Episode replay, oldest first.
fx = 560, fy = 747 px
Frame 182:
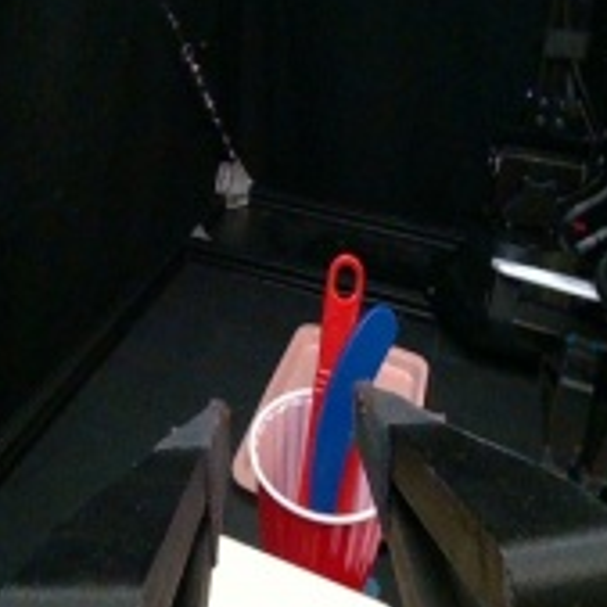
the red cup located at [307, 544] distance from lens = 322 mm
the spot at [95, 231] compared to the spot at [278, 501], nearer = the spot at [278, 501]
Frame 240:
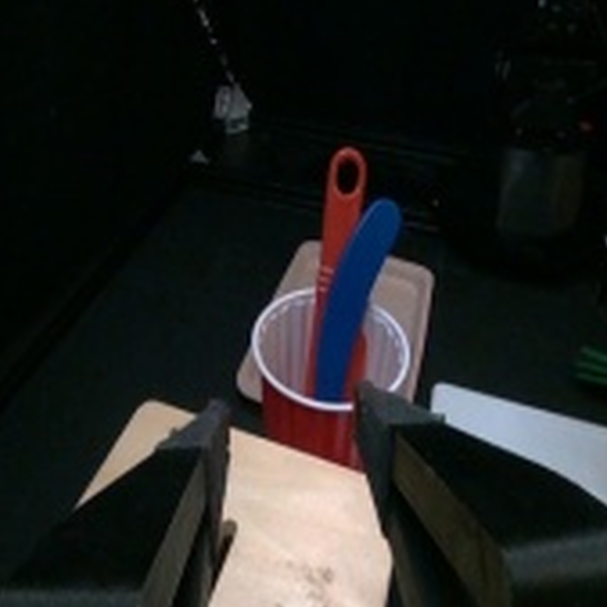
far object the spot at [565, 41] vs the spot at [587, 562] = the spot at [565, 41]
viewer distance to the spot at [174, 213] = 726 mm
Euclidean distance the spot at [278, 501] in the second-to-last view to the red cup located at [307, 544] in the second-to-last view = 25 mm
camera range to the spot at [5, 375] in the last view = 498 mm
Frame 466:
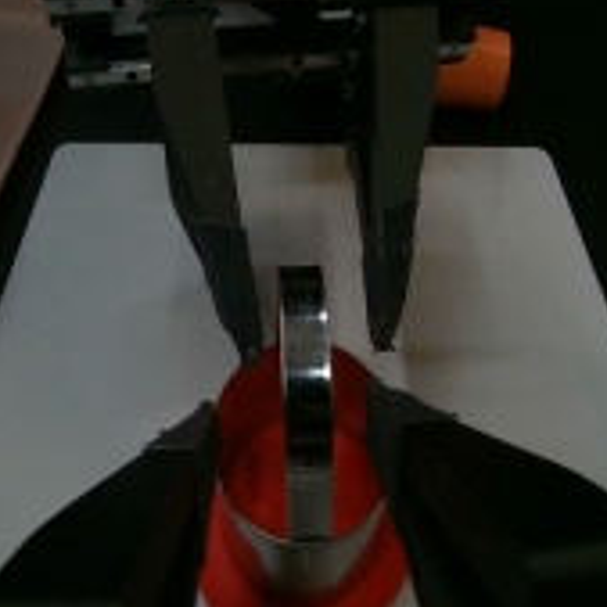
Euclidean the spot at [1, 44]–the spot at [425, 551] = 398 mm
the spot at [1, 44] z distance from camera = 385 mm
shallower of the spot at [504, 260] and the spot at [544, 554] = the spot at [544, 554]
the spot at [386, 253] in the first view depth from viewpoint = 819 mm
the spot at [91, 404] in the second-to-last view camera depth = 492 mm
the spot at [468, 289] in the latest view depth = 274 mm
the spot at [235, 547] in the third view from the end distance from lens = 292 mm
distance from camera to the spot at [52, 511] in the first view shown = 467 mm
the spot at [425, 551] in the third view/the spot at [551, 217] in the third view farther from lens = the spot at [551, 217] in the third view
